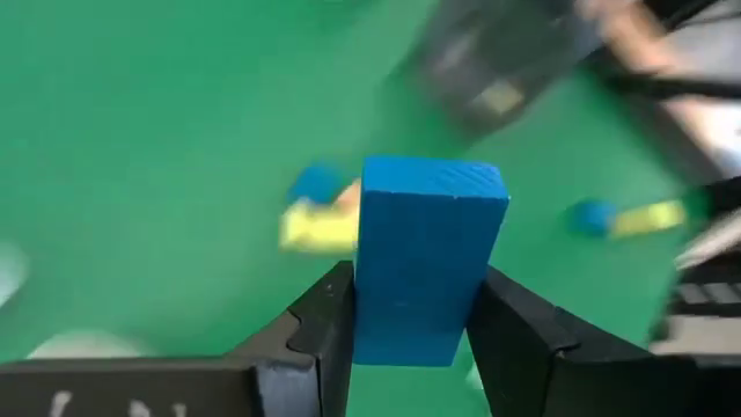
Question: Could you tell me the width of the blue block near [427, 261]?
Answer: 3.0cm

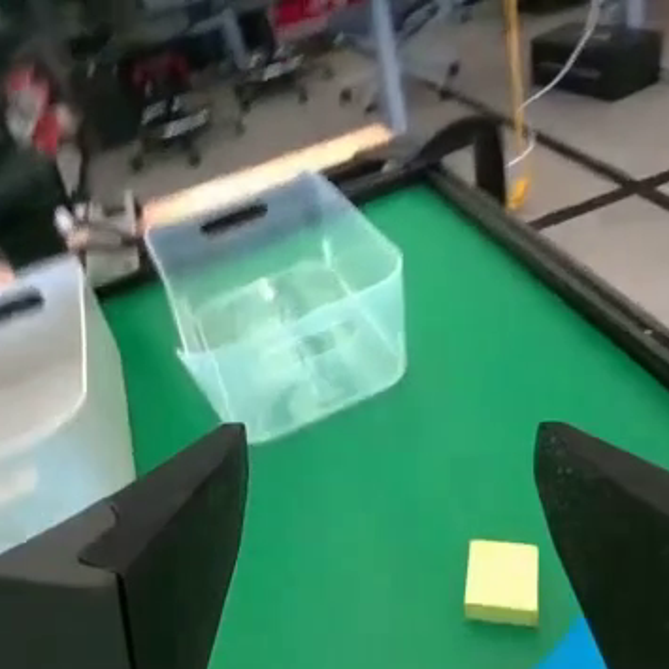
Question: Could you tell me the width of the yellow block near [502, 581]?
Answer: 2.9cm

